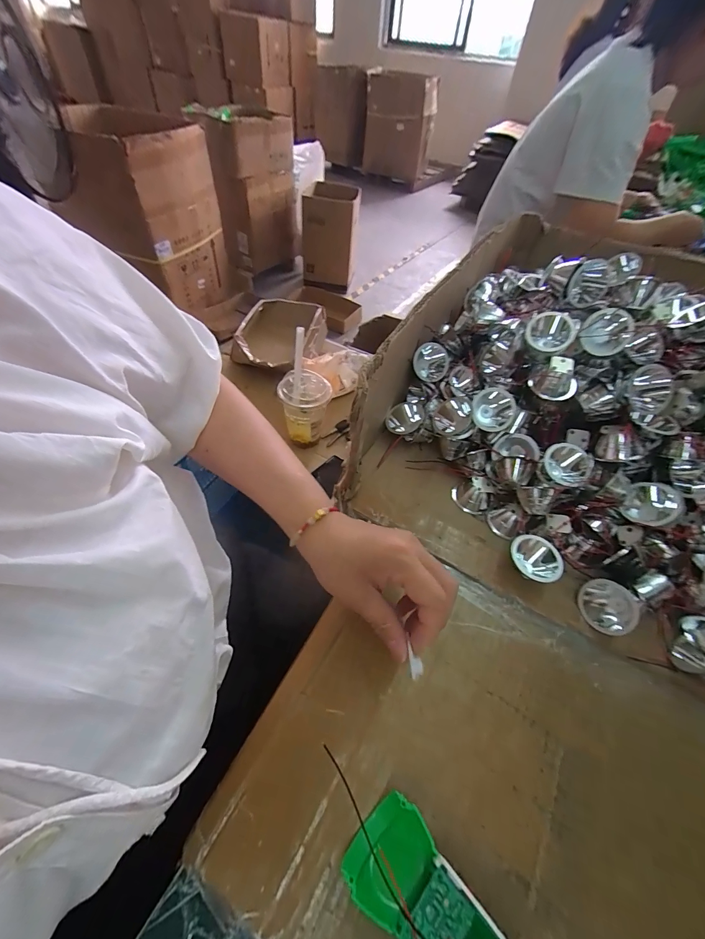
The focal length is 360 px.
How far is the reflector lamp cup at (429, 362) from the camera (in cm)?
43.8
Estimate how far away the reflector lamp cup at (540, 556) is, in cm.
32.5
